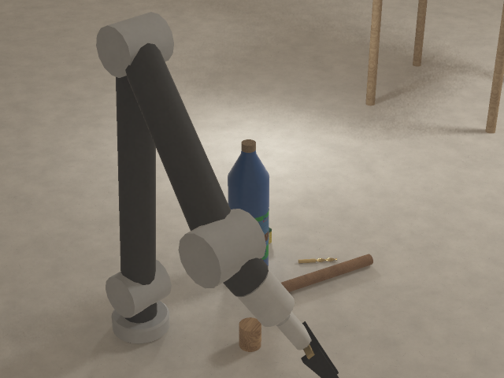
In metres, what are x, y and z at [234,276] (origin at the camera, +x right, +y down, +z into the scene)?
(-0.026, 0.128, 1.324)

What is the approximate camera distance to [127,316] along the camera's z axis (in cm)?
176.4

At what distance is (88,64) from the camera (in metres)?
3.091

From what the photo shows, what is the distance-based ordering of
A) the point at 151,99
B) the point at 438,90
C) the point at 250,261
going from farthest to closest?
1. the point at 438,90
2. the point at 151,99
3. the point at 250,261

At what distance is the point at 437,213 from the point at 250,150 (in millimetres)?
606

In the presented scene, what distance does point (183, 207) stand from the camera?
135.8 centimetres

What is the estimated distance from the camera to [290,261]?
2047mm

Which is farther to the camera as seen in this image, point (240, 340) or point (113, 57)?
point (240, 340)

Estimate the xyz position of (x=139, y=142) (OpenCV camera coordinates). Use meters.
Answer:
(-0.195, -0.081, 1.580)

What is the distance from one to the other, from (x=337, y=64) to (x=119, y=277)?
1575 mm

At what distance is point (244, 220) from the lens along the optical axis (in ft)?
4.361

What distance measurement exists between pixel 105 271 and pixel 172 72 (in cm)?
117.1

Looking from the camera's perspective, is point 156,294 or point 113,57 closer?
point 113,57

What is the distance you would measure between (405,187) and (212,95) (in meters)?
0.788

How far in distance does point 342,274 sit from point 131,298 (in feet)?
1.667

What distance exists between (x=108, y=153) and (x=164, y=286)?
2.665ft

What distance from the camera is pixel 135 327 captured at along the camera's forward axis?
1778 mm

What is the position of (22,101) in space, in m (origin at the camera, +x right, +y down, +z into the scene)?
(-0.710, -0.269, 2.814)

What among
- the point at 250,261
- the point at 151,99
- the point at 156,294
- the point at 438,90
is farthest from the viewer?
the point at 438,90

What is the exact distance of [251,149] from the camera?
6.110 ft

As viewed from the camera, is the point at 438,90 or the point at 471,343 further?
the point at 438,90

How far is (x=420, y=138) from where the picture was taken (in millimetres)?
2593

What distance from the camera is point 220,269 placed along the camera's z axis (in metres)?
1.281
